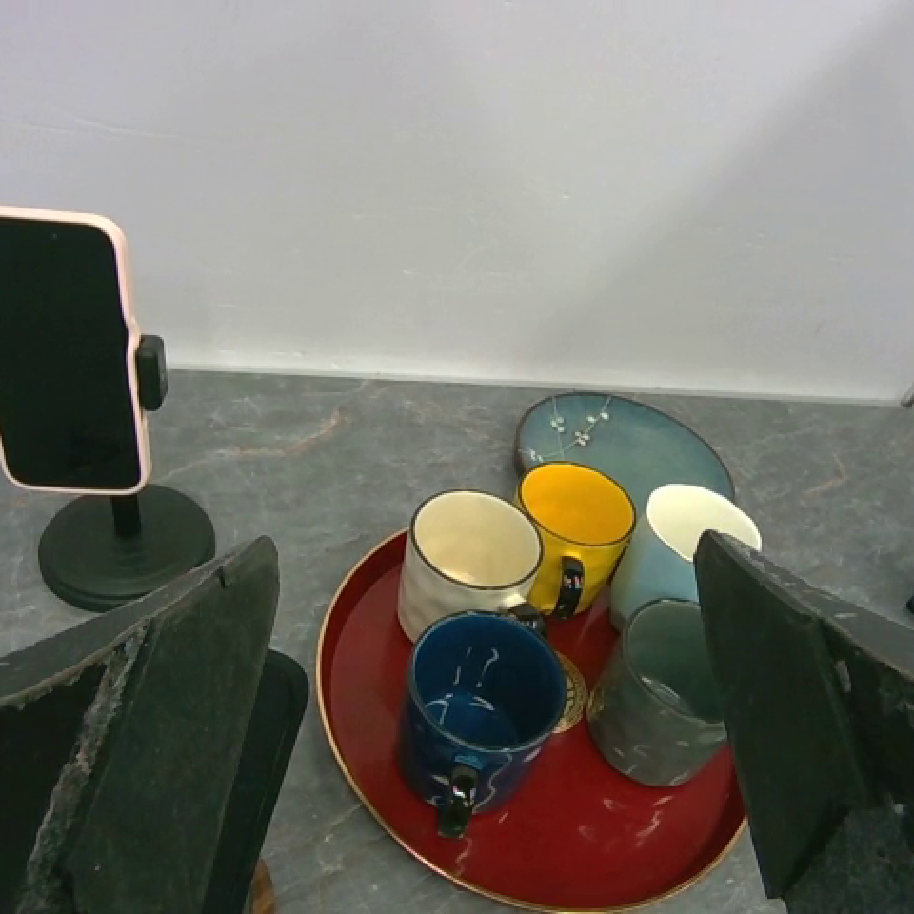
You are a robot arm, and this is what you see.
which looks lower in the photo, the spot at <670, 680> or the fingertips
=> The spot at <670, 680>
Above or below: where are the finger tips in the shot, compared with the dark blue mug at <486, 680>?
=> Above
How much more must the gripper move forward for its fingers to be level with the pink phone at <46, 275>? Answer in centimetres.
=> 21.4 centimetres
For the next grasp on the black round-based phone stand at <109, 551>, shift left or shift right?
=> Left
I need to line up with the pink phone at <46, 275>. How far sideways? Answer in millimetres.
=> Left 212 millimetres
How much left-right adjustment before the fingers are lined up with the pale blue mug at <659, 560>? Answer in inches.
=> Right 4.4 inches
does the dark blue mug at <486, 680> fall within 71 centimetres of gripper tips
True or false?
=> True
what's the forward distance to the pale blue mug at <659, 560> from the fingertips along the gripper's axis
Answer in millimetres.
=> 182 millimetres
